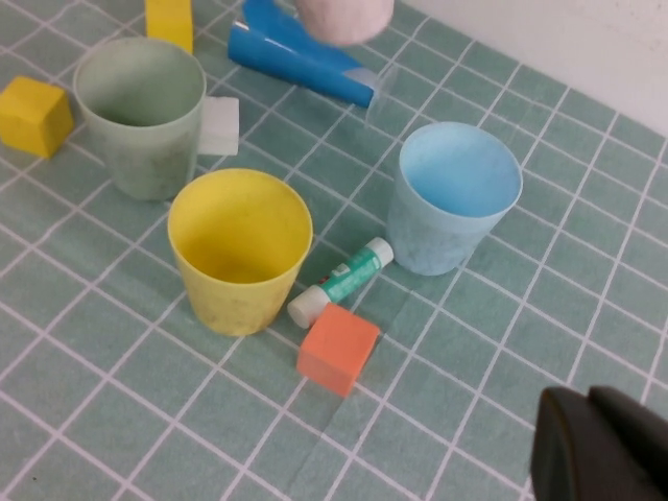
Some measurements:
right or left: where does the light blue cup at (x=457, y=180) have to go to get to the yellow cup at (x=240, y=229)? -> left
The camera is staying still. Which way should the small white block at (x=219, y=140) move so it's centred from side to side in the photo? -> right
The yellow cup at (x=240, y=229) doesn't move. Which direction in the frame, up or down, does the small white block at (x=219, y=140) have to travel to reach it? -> down
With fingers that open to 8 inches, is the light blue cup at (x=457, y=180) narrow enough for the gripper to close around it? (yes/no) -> yes
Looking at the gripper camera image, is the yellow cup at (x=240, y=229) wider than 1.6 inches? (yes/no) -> yes
